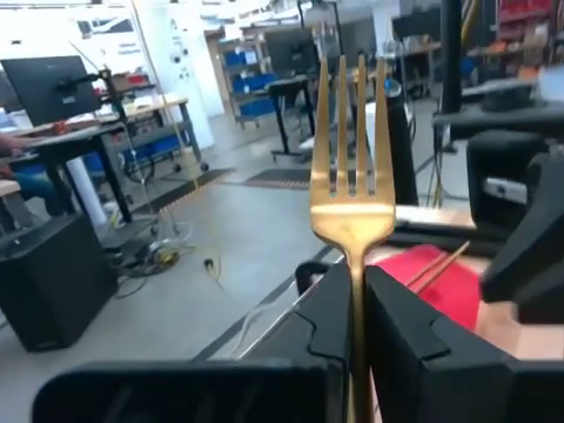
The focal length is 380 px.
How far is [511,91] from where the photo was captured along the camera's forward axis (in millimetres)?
895

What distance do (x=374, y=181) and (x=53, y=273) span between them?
243.4cm

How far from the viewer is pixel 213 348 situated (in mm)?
1901

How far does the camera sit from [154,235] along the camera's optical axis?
3.433 meters

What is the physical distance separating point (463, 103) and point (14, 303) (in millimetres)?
2317

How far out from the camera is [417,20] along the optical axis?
493.7cm

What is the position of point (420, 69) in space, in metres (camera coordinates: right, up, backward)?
(2.037, 2.087, -5.423)

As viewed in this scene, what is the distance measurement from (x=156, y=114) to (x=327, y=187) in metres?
4.805

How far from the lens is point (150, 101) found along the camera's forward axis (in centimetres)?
452.8

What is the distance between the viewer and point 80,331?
2.289m

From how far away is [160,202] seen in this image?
421.0cm

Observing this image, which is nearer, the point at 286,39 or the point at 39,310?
the point at 39,310

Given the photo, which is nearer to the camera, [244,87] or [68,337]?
[68,337]

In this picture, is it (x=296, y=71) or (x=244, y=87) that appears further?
(x=244, y=87)

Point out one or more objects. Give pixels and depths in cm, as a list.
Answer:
- gold fork [353, 221]: 11.0 cm

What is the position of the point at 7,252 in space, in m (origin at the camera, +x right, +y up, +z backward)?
(-1.418, -0.212, -2.122)

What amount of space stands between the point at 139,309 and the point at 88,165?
1932 millimetres

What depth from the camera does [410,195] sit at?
1923 millimetres
